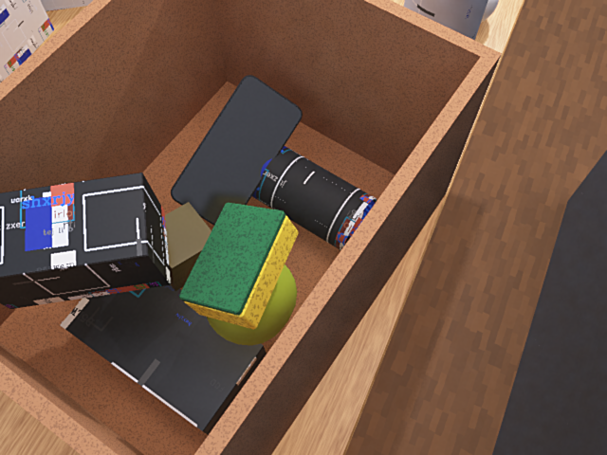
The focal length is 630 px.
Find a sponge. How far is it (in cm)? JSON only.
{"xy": [240, 264], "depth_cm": 47.7}
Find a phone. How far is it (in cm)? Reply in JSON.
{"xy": [236, 149], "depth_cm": 62.3}
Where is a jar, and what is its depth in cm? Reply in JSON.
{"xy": [313, 197], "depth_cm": 61.3}
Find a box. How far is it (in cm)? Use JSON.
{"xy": [81, 241], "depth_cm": 45.0}
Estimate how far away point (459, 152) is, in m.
0.592
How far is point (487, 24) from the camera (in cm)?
79.5
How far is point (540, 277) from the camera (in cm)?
142.1
